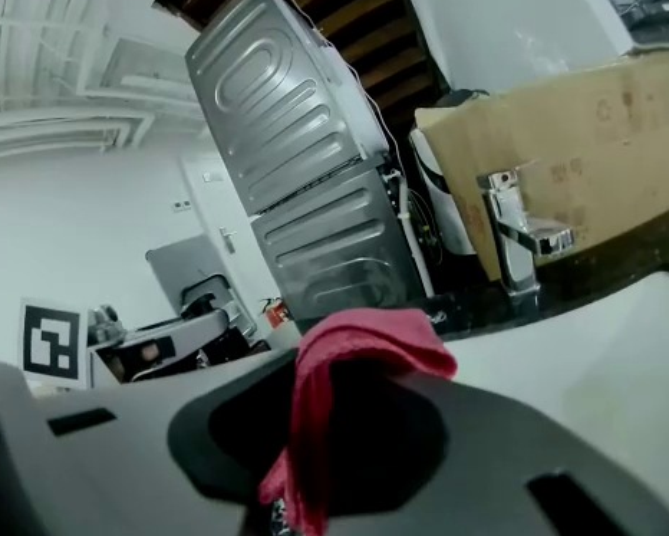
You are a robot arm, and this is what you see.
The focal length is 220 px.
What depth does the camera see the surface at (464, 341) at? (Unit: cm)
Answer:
25.9cm
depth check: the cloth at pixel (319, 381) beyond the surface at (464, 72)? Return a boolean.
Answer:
false
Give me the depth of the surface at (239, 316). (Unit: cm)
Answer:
197.3cm
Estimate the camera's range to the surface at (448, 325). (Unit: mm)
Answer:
284mm
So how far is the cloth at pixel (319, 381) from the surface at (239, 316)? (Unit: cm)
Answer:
213.4cm
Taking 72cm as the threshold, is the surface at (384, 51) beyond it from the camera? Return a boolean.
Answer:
true
